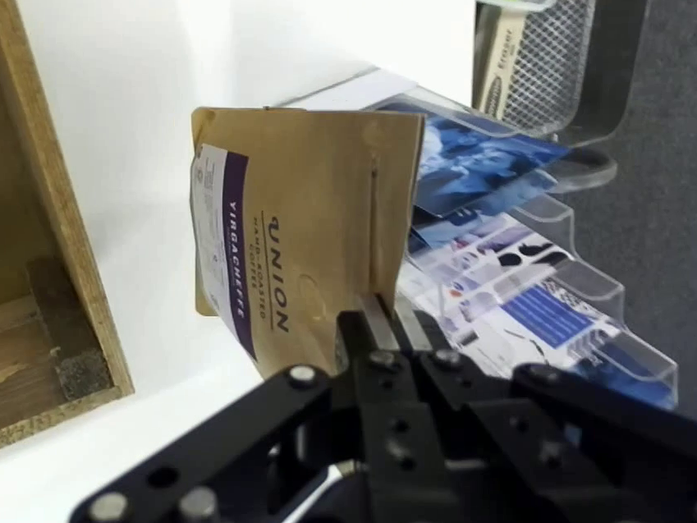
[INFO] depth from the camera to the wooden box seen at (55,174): 22.4 centimeters.
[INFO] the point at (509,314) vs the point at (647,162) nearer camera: The point at (509,314).
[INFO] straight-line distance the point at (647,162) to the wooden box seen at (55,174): 209.8 centimeters.
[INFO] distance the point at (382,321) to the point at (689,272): 265.6 centimeters.
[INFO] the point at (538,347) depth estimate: 37.9 centimeters.
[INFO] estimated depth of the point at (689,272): 245.4 centimeters.
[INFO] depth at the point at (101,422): 43.1 centimeters.
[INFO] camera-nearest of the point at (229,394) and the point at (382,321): The point at (382,321).
